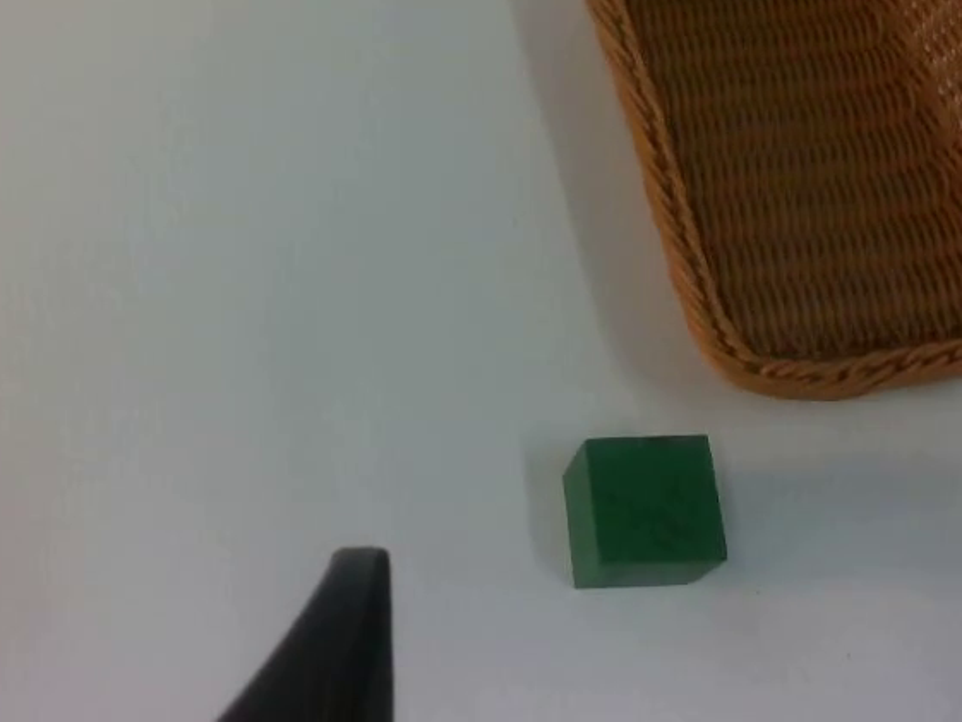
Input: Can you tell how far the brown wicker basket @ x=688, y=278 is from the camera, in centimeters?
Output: Roughly 41.7 cm from the viewpoint.
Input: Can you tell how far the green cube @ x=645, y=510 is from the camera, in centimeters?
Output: Roughly 39.2 cm from the viewpoint.
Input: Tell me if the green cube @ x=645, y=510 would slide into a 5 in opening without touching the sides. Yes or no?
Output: Yes.
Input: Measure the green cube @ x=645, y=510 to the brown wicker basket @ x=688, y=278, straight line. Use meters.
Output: Somewhere around 0.094 m.
